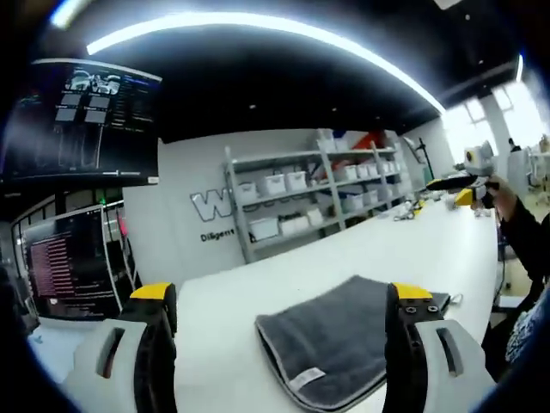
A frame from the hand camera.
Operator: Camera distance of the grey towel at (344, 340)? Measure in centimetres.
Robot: About 25.8 centimetres.
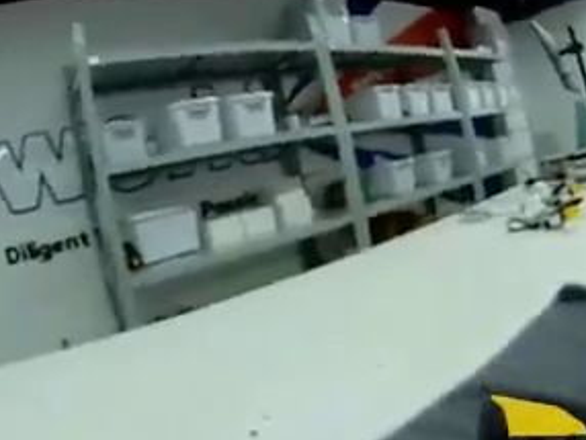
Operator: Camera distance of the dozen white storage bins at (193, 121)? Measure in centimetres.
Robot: About 213.5 centimetres.
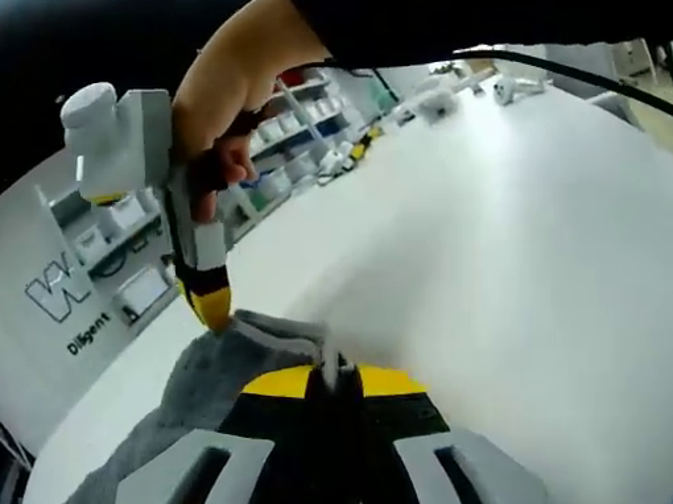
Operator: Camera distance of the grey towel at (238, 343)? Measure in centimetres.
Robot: About 18.4 centimetres.
